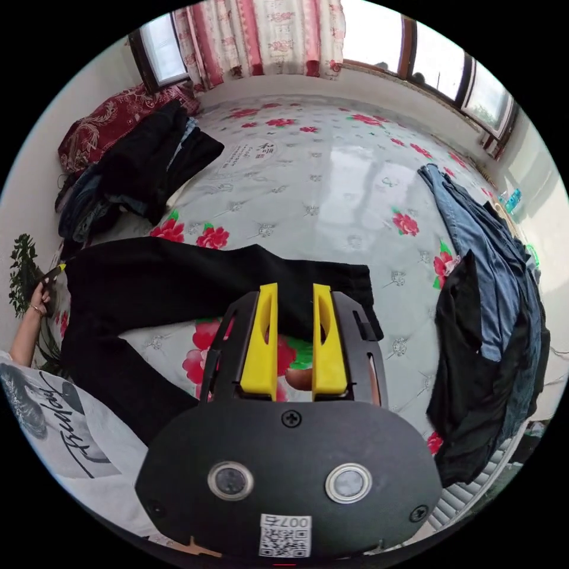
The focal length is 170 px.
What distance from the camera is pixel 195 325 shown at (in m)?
0.287

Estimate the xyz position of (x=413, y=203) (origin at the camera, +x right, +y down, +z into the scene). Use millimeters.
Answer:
(380, -259, 365)

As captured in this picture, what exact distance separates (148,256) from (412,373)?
600mm

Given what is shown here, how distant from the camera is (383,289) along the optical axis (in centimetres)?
29.1

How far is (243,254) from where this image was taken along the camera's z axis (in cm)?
30.4

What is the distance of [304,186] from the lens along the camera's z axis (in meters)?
0.386

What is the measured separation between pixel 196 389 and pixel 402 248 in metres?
0.516

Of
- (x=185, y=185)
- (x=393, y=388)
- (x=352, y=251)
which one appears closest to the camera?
(x=393, y=388)

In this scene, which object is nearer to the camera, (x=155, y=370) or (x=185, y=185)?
(x=155, y=370)

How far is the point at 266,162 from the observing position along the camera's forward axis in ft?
1.438

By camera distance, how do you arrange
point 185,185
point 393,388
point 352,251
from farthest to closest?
point 185,185 → point 352,251 → point 393,388

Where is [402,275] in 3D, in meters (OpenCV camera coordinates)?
(0.246, -0.031, 0.298)

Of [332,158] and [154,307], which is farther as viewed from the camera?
[332,158]

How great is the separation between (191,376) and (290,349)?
19.4 centimetres

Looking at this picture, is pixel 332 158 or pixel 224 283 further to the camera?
pixel 332 158

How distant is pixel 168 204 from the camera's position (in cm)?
37.2

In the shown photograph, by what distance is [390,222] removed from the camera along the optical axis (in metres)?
0.341

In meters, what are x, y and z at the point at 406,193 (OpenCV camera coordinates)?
(0.374, -0.298, 0.378)

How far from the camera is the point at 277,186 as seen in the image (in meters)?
0.392

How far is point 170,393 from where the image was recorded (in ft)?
0.771

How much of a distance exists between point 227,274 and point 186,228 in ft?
0.695

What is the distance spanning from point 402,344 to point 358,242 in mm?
224

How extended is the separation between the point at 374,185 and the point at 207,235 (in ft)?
1.564
